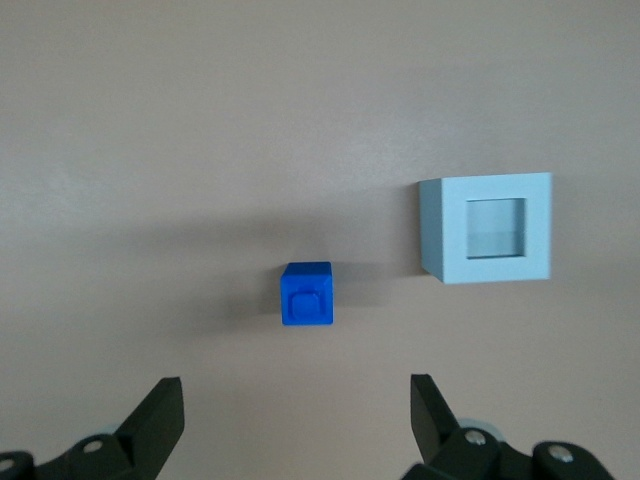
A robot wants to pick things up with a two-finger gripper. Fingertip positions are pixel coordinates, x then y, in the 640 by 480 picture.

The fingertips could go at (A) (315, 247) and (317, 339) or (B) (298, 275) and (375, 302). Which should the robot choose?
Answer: A

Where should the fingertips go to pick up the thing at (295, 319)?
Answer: [[273, 294], [343, 293]]

